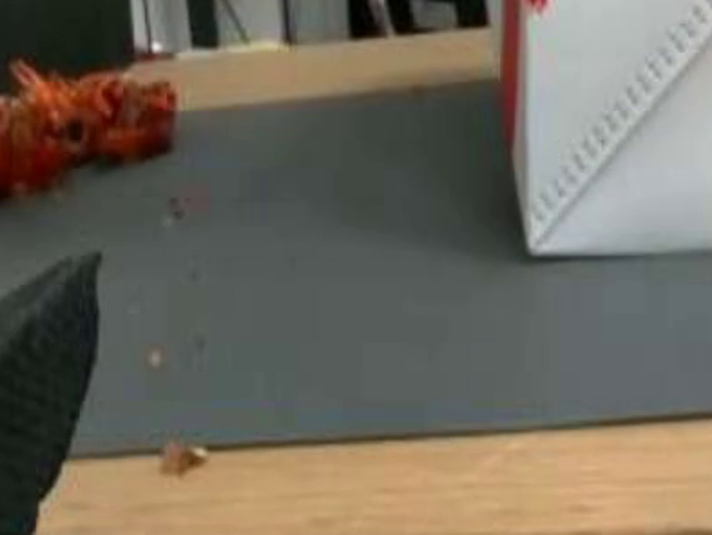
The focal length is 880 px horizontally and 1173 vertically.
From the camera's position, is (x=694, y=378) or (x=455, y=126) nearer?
(x=694, y=378)

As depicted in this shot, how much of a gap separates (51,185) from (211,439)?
0.960 ft

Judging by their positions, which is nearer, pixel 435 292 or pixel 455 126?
pixel 435 292

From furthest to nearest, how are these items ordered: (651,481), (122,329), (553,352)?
(122,329)
(553,352)
(651,481)

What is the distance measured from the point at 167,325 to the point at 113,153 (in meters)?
0.238

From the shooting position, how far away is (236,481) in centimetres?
20.7

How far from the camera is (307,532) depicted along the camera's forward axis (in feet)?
0.606

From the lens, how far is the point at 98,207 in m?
0.433

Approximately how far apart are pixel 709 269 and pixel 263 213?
0.192 metres

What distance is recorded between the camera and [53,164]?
1.610 feet

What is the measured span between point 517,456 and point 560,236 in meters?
0.112

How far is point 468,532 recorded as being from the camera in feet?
0.581

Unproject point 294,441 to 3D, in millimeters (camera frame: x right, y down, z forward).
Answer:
(-15, 32, 218)

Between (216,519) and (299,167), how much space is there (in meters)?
0.270

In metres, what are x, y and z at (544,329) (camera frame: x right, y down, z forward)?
(0.057, 0.014, 0.258)

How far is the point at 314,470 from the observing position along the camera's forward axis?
0.207 meters

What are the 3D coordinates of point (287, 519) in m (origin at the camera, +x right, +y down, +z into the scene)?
(-0.014, 0.041, 0.190)

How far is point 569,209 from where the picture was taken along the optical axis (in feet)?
0.972

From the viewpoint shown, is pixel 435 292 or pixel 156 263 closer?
pixel 435 292

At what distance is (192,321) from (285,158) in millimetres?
182

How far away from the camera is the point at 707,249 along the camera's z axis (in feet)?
0.957

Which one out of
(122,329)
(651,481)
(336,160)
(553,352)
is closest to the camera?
(651,481)

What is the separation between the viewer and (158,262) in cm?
35.3
